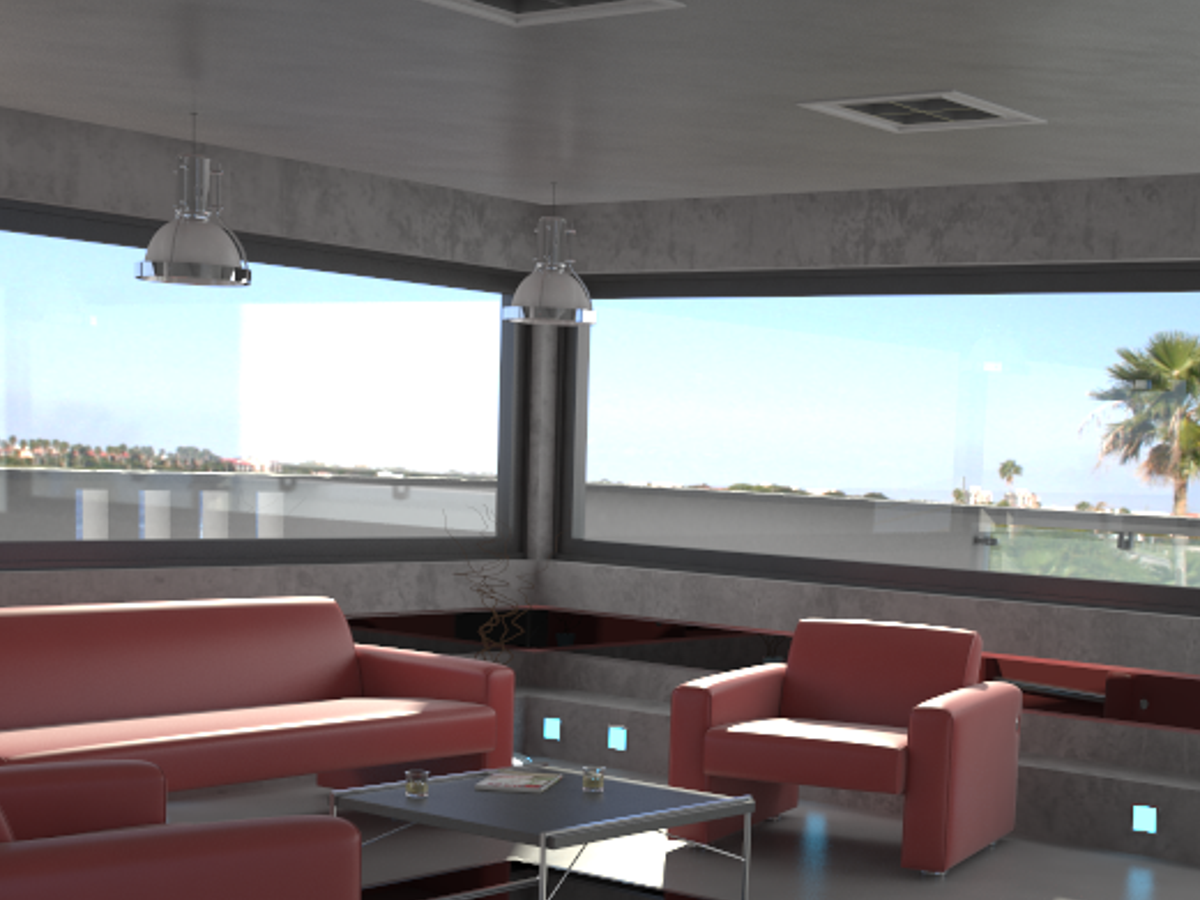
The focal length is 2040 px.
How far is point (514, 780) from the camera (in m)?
6.984
